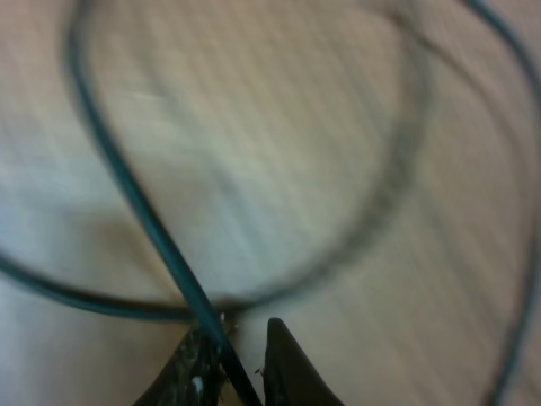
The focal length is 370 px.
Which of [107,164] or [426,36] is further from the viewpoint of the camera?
[426,36]

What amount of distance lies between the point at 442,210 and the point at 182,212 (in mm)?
100

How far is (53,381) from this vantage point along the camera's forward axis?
0.098 m

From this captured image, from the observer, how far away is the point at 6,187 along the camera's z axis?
9.7cm

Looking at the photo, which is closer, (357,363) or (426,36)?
(357,363)

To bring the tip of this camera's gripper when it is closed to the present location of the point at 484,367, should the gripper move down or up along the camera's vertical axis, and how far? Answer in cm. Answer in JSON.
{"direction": "down", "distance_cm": 3.0}

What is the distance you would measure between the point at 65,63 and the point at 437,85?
136mm

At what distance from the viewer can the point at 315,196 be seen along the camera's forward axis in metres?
0.128

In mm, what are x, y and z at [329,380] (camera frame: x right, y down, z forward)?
(20, 60, 125)

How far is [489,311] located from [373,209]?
0.066m

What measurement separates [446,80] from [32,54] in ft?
0.491

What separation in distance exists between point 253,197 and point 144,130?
40 mm

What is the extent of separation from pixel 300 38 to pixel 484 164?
91 millimetres

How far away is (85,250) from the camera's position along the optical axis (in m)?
0.103

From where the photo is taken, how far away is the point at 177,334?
110 mm

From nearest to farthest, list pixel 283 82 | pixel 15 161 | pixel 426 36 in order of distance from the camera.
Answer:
pixel 15 161 < pixel 283 82 < pixel 426 36

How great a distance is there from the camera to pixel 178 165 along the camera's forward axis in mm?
114

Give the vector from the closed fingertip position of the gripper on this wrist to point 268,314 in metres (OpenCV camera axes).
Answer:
(0.005, 0.002, 0.025)

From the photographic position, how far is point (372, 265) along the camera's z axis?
13.4cm

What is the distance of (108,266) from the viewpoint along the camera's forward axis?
105mm

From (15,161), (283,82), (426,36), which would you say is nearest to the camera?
(15,161)

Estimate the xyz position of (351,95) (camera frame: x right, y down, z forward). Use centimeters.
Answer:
(2.9, -4.0, 13.6)

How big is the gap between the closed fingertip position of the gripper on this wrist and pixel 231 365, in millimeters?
24

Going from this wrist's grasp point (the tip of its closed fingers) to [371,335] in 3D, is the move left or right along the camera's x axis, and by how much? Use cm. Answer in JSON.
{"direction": "right", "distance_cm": 4.2}

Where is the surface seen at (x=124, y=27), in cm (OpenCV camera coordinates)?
(-4.6, -5.5, 11.1)

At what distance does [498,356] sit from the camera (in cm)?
15.0
